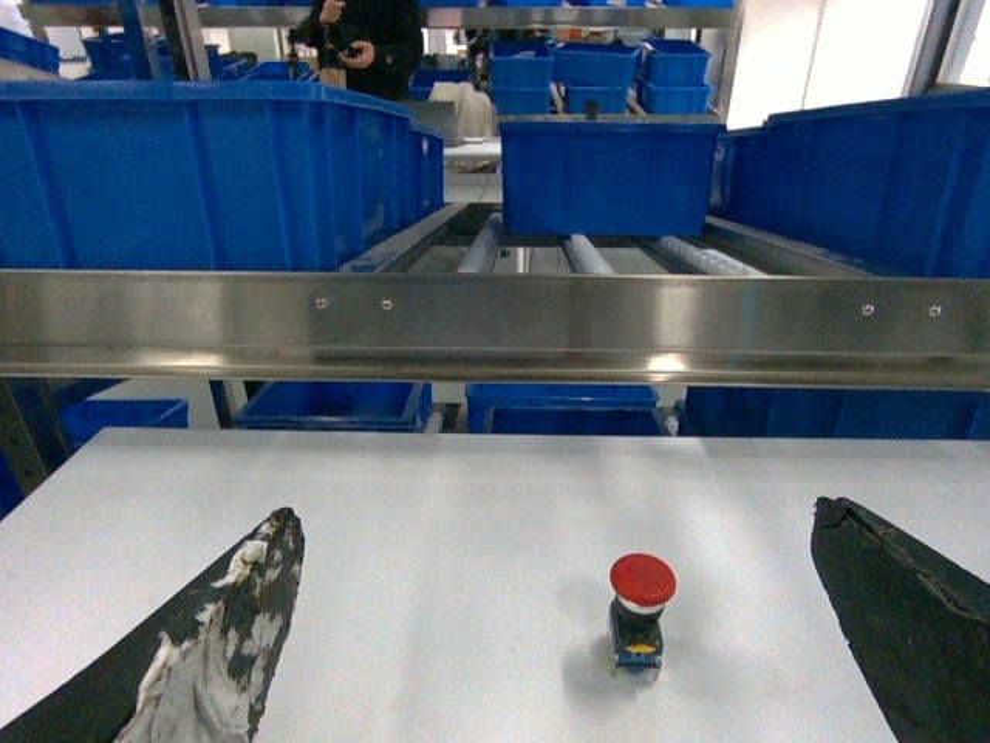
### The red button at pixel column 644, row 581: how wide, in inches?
1.4 in.

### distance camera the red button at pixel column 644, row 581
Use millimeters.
363 mm.

